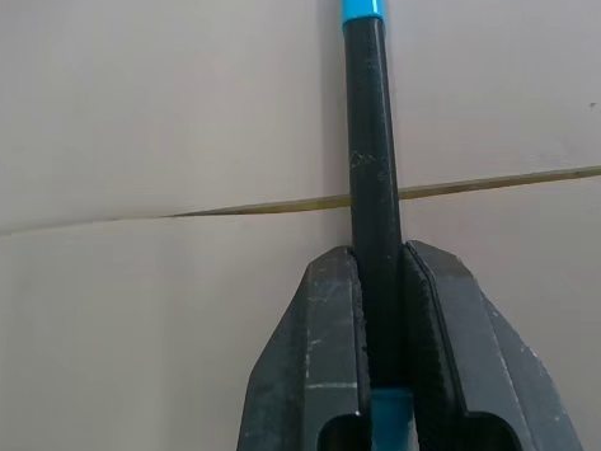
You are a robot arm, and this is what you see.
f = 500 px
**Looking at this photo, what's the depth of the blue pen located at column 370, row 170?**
9.8 cm.

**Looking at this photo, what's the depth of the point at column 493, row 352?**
6.3 cm.

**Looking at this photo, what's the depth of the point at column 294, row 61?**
12.5 cm.

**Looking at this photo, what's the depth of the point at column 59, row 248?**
11.7 cm.

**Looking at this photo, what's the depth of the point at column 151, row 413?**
9.9 cm.

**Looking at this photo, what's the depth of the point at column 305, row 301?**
7.4 cm.

